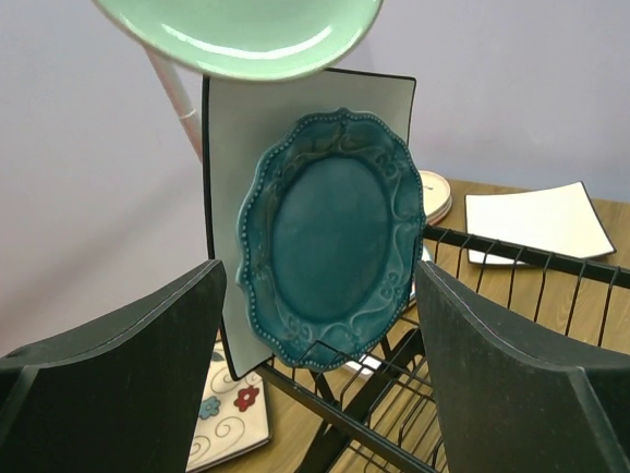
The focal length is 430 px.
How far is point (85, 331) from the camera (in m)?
0.086
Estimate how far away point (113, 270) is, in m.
0.644
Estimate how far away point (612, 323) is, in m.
0.555
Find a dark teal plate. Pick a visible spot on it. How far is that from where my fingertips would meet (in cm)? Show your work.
Where the fingertips would meet: pixel (318, 270), depth ≈ 14.9 cm
Dark teal plate: pixel (331, 219), depth ≈ 33.7 cm
Ahead = object depth − fingertip depth = 33.7 − 14.9 = 18.8 cm
Right of the fingertips ≈ 0.3 cm
Down from the fingertips ≈ -1.7 cm
Straight-line distance = √(ahead² + right² + down²) = √(18.8² + 0.3² + (-1.7)²) = 18.9 cm
